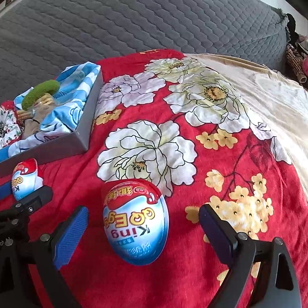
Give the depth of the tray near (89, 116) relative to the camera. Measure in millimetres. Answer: Estimated at 199mm.
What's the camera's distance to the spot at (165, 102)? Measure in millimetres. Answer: 214mm or so.
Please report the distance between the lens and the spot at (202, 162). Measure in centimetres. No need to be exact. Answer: I'd estimate 15cm.
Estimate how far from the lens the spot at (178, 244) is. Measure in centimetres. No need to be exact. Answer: That's 10cm.
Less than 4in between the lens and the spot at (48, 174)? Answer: No
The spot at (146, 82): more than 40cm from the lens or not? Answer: No
